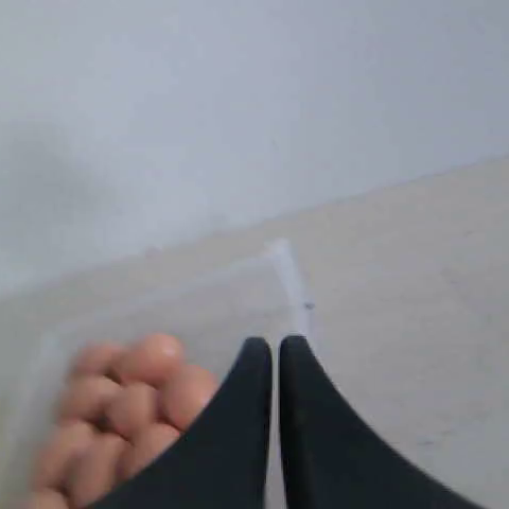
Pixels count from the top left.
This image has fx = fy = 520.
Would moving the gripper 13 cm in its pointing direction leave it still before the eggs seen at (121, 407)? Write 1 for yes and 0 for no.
1

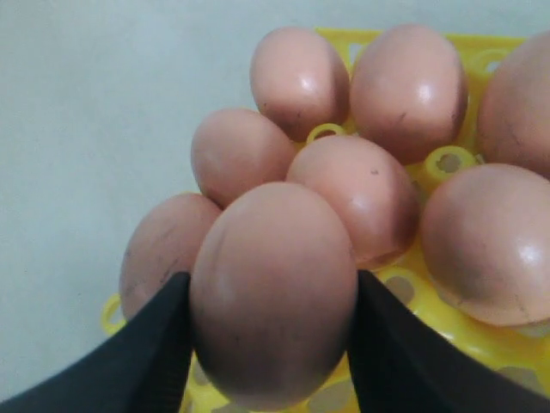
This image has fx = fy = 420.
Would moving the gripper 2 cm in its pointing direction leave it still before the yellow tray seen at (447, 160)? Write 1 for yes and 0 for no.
1

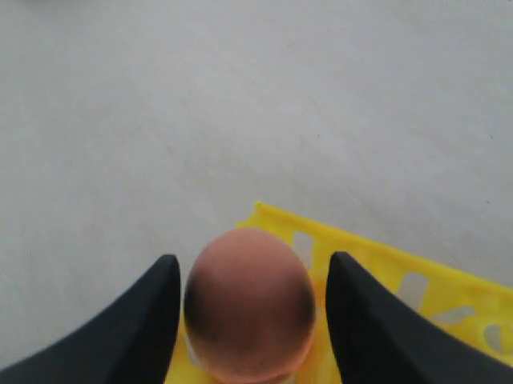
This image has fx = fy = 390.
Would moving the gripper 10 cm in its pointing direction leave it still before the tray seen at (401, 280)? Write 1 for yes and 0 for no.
0

